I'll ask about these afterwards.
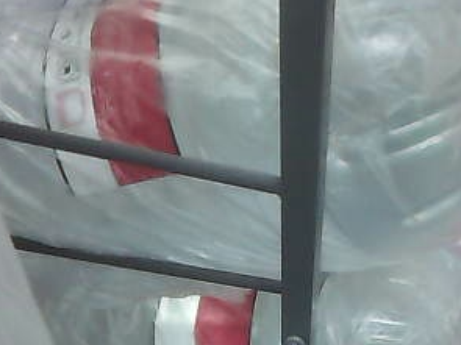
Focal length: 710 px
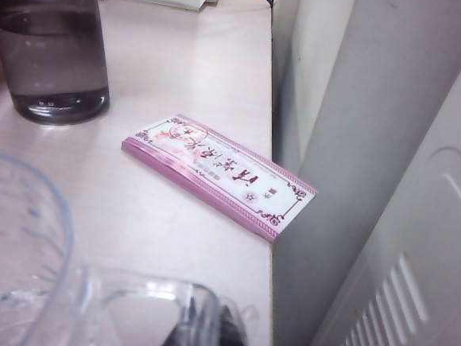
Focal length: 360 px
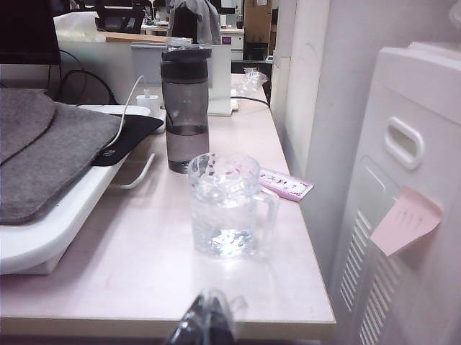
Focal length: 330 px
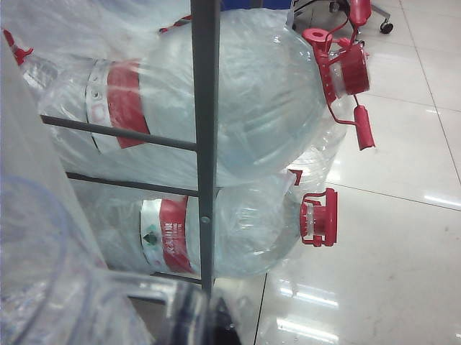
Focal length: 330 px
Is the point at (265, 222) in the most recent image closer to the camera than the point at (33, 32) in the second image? no
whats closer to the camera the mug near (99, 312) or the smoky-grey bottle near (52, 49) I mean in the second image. the mug
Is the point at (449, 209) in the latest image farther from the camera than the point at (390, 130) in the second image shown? yes
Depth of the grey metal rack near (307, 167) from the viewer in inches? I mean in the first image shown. 13.8 inches
